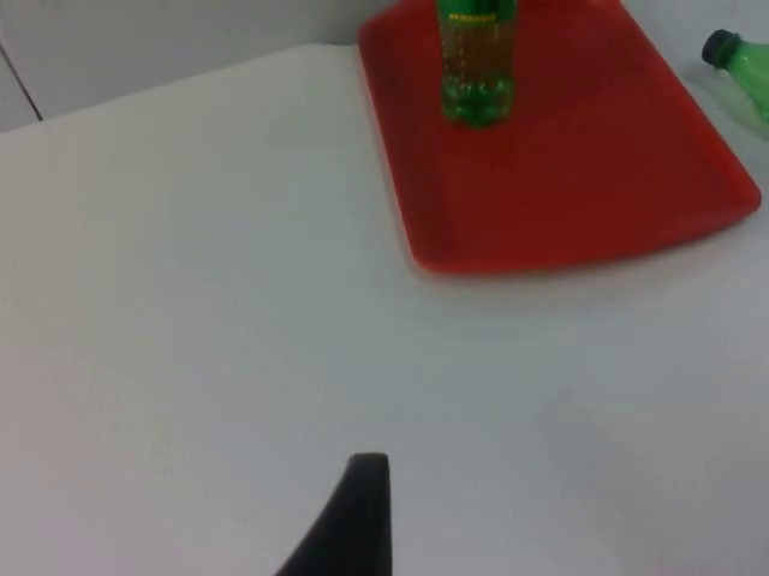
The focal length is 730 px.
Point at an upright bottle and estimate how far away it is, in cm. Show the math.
Location: (475, 60)
Opposite edges: (442, 64), (512, 64)
Apparent span = 512 − 442 = 70 px
True span ≈ 5.6 cm
Distance from the camera = focal length × true span / apparent span = 730 × 5.6 / 70 = 58.4 cm
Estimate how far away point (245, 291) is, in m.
0.538
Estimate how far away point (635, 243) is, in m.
0.520
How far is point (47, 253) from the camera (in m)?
0.582
